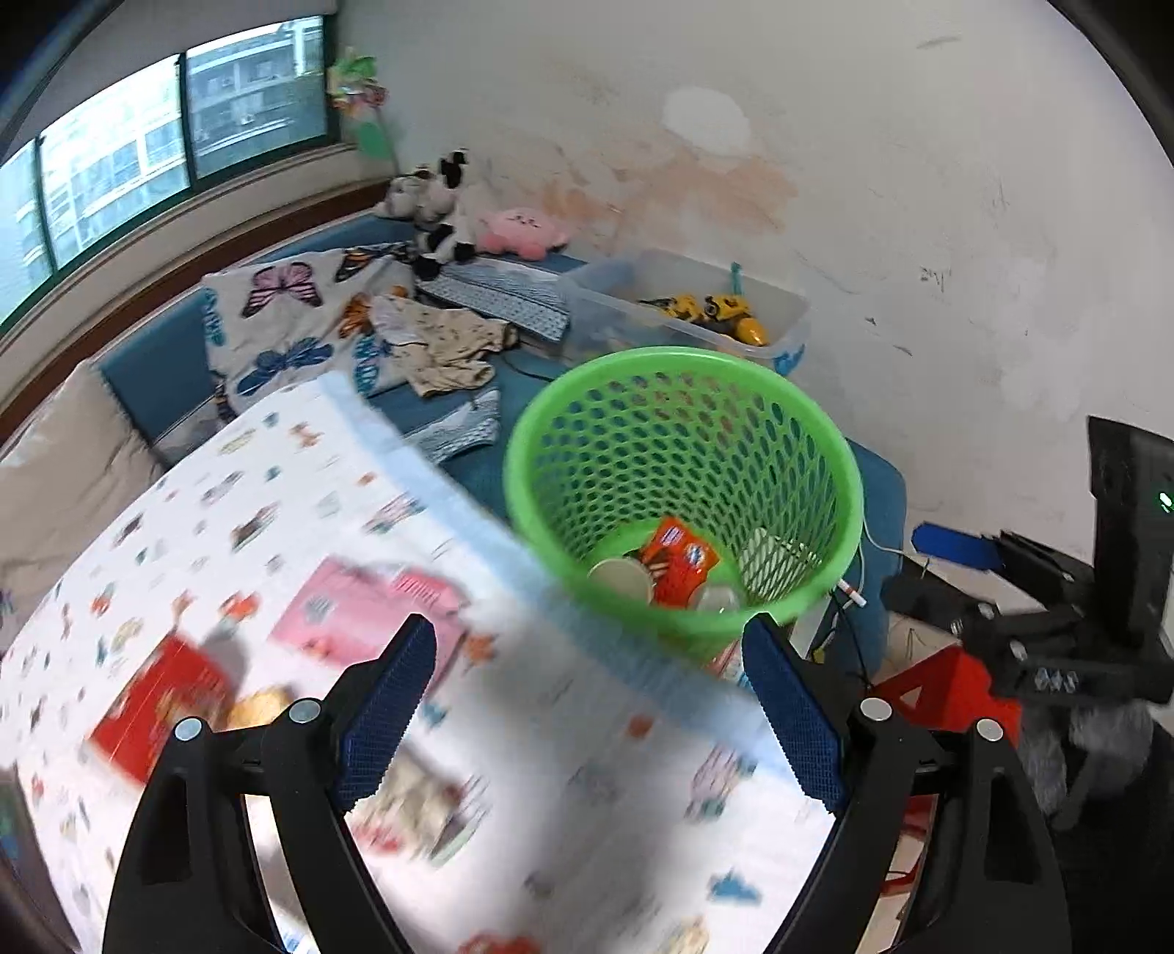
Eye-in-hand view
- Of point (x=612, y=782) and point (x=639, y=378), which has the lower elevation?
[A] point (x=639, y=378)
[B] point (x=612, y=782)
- B
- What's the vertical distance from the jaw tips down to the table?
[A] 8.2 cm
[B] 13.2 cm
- B
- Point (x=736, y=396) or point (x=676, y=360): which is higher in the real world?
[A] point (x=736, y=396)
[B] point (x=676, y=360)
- B
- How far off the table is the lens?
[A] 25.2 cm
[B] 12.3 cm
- A
